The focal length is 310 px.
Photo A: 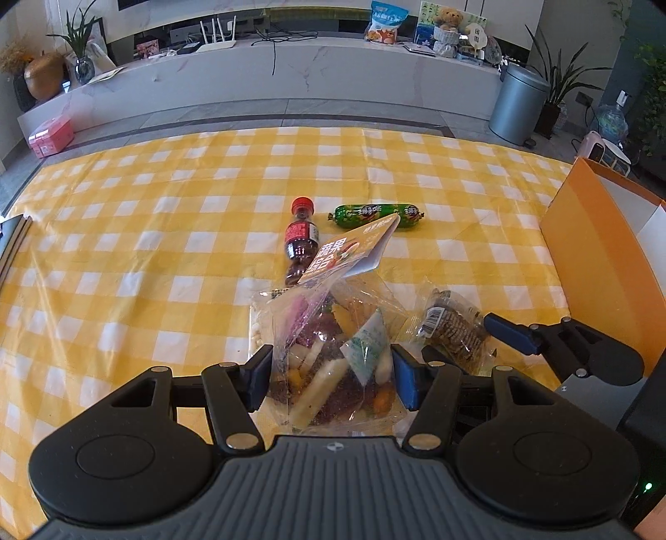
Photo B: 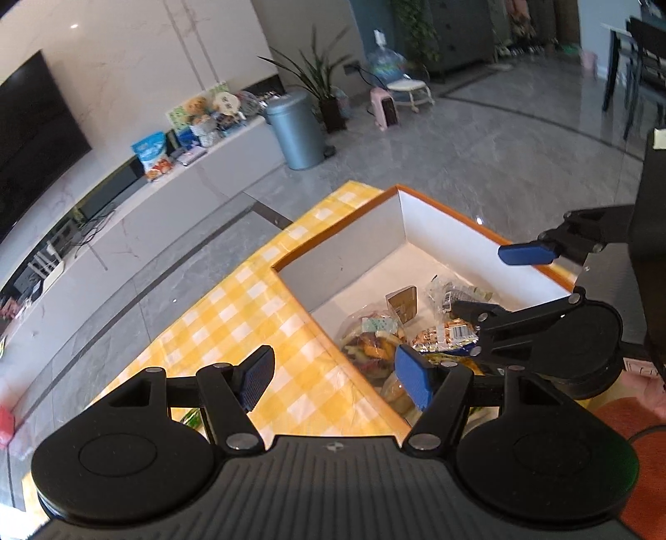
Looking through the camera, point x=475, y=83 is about 77.6 inches away.
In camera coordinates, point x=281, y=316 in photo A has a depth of 5.5 inches.
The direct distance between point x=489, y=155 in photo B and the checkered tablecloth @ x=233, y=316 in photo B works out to 53.3 inches.
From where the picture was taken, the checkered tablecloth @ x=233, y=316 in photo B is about 18.4 inches away.
